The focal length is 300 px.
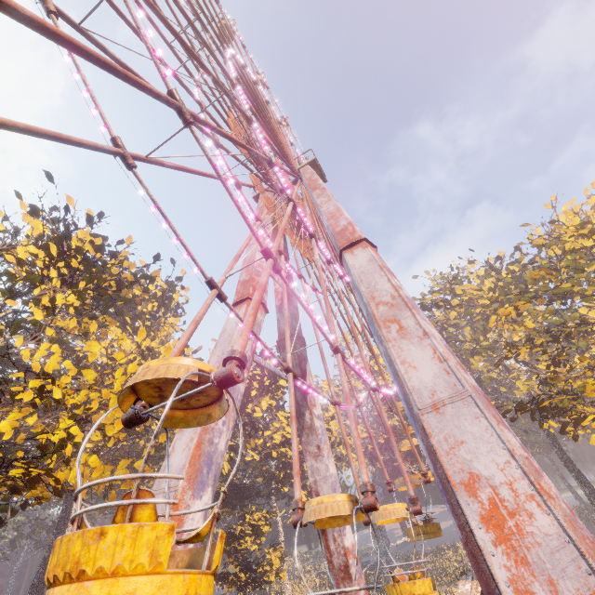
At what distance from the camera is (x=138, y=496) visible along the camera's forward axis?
10.2 ft

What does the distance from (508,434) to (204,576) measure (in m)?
4.84

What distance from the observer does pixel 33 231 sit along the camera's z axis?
42.7 ft

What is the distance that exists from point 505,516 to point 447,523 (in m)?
91.0

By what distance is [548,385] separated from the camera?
1451 centimetres

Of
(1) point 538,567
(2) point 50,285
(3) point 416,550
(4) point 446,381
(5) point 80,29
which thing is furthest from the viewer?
(3) point 416,550

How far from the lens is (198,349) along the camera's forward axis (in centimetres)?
5447

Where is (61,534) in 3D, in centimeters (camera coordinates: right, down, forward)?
(-2275, 2284, 2872)

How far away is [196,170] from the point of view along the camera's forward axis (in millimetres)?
11312

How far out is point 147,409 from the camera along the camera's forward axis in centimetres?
503

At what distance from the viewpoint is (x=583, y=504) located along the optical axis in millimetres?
46406

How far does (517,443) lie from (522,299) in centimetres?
1682

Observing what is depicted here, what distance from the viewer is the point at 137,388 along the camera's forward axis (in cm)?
467

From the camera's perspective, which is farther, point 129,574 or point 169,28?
point 169,28

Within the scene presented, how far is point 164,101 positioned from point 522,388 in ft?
109

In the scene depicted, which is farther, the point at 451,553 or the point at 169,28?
the point at 451,553

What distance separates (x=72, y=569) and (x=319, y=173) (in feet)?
76.0

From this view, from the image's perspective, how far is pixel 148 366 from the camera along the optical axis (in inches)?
173

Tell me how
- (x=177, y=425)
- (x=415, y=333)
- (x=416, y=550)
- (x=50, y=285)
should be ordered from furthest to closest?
(x=416, y=550) → (x=50, y=285) → (x=415, y=333) → (x=177, y=425)

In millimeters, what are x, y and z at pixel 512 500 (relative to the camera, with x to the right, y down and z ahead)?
(2979, 2811, 4117)

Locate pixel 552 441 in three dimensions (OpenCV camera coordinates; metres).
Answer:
(24.01, 13.51, 27.98)

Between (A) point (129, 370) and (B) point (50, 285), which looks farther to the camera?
(B) point (50, 285)

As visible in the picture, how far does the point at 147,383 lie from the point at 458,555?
57.9 meters
